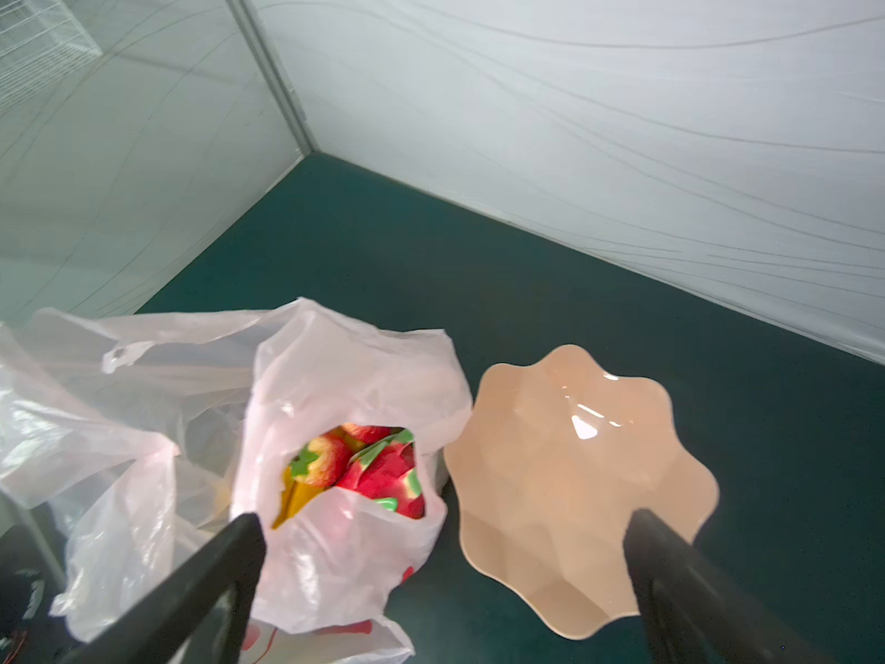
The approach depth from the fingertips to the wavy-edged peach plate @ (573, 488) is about 24.0 centimetres.
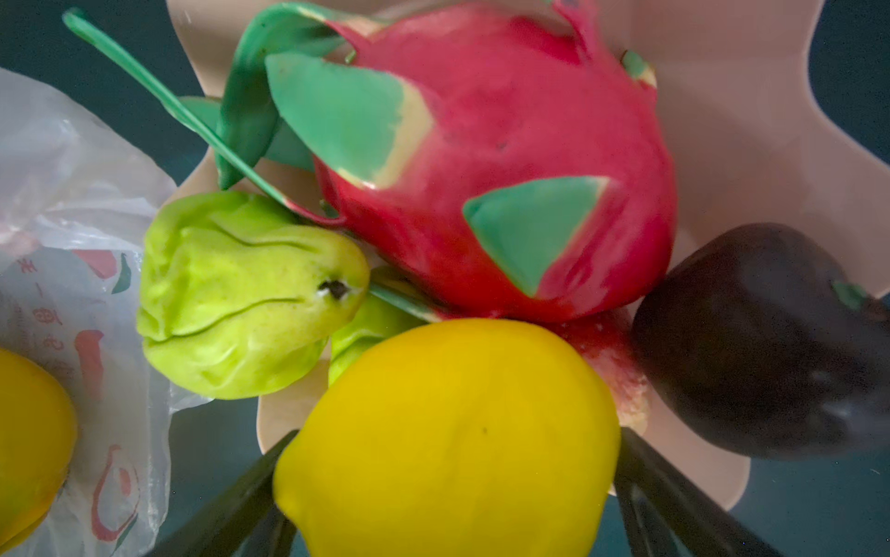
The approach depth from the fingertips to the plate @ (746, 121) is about 5.9 centimetres.
